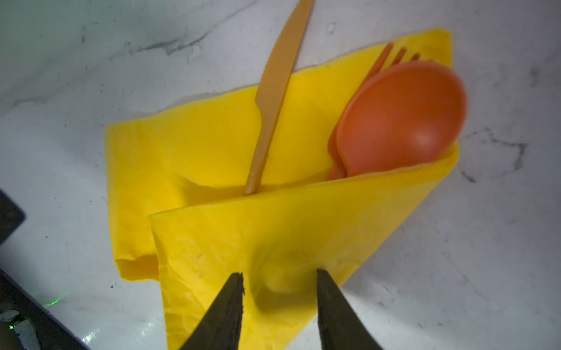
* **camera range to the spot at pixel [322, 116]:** 9.5 centimeters
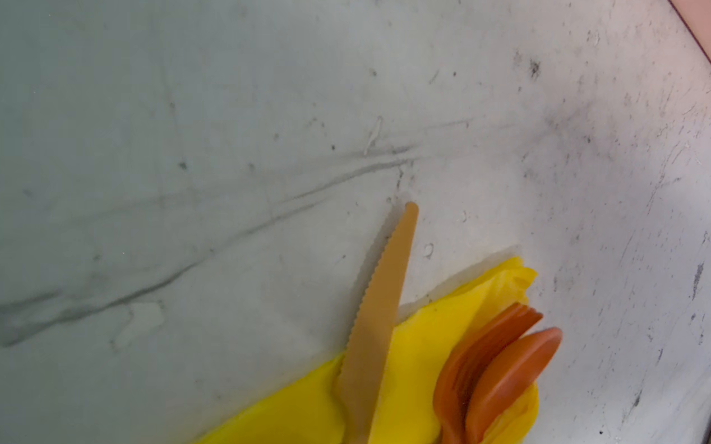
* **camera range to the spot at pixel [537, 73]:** 13.3 centimeters
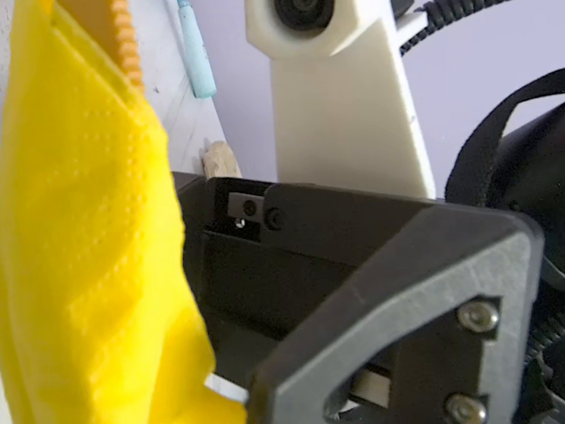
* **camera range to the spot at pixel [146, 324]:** 7.7 centimeters
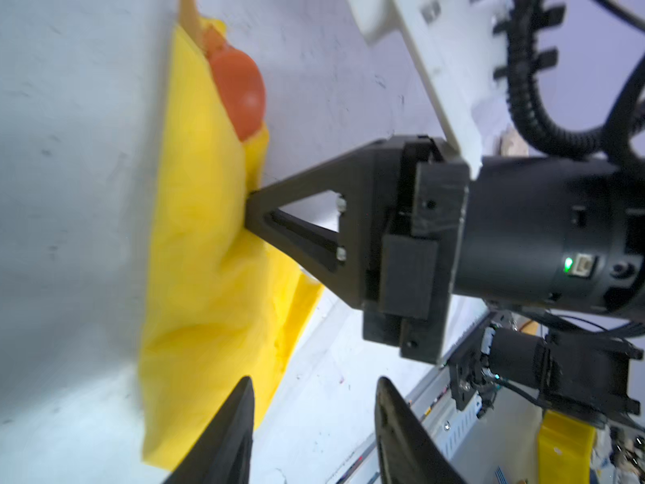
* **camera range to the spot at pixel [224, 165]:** 12.4 centimeters
